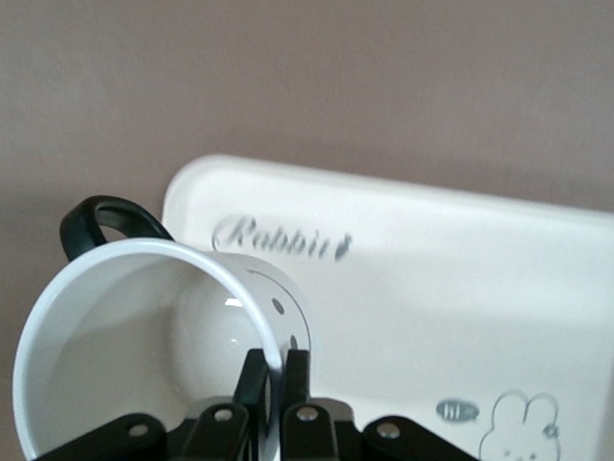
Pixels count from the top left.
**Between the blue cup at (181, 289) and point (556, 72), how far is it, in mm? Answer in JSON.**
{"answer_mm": null}

**Is a white cup visible? Answer in JSON.**
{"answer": true}

**point (530, 124) vs point (104, 214), which is further away
Answer in JSON.**
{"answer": "point (530, 124)"}

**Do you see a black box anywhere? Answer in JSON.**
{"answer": false}

